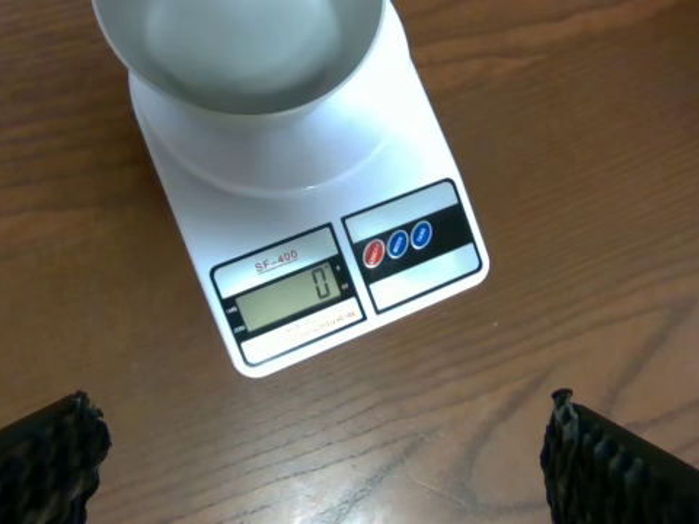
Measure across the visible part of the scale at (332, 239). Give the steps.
Physical span: about 15.0 cm
Edge pixels: (181, 231), (440, 131)
Span in pixels = sqrt((440 - 181)^2 + (231 - 131)^2) = 278 px
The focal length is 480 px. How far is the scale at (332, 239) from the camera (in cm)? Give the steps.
Distance = focal length * physical span / span in pixels = 480 * 15.0 / 278 = 25.9 cm
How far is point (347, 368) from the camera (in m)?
0.264
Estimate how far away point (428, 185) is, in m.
0.261
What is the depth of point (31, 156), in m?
0.253
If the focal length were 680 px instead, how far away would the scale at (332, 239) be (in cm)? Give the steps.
Distance = focal length * physical span / span in pixels = 680 * 15.0 / 278 = 36.7 cm
